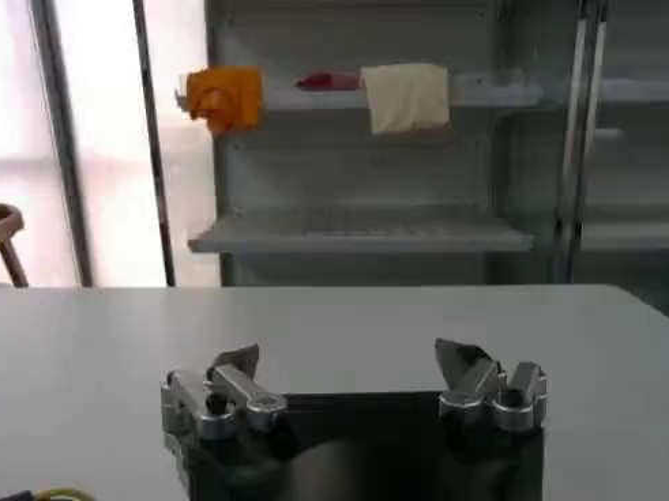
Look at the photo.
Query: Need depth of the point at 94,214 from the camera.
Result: 1.86 meters
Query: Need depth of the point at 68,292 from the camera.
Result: 0.65 meters
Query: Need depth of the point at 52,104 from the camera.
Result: 1.76 meters
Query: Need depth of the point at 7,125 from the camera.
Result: 1.81 meters
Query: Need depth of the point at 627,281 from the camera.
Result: 1.50 meters
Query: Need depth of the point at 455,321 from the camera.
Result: 0.53 meters
